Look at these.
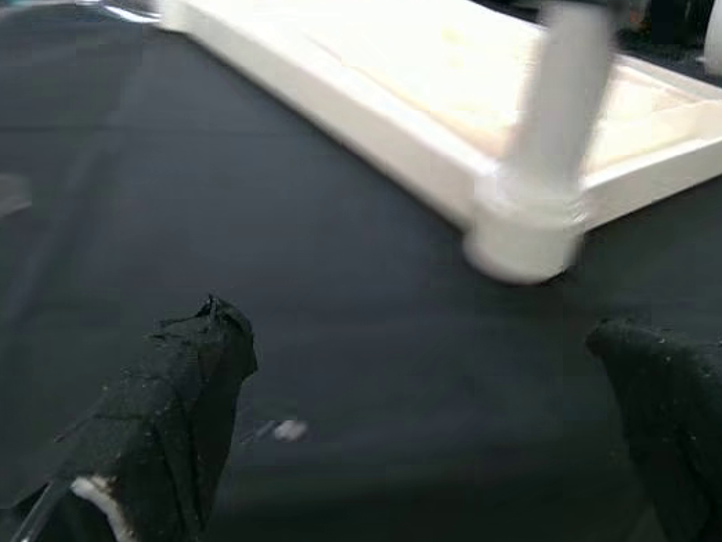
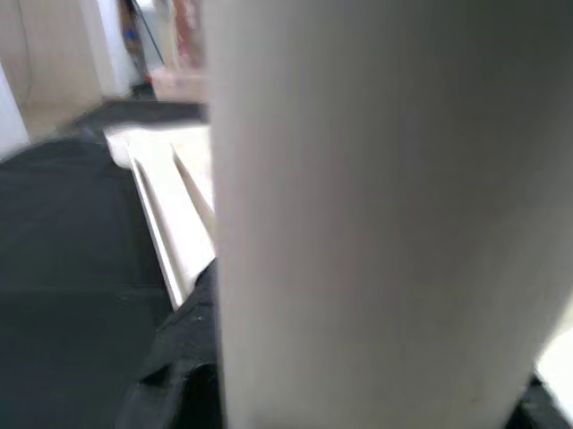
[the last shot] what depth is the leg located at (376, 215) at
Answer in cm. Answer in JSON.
{"value_cm": 4.9}
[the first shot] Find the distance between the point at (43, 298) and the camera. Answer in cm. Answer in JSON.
{"value_cm": 22.8}
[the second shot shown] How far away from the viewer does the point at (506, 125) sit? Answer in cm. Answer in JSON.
{"value_cm": 4.4}
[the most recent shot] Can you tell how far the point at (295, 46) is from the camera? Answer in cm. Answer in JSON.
{"value_cm": 4.5}
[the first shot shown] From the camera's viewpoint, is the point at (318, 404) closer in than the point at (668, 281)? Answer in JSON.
{"value": true}
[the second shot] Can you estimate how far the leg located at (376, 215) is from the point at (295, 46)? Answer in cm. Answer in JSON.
{"value_cm": 2.4}
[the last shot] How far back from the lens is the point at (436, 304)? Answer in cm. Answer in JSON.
{"value_cm": 5.1}
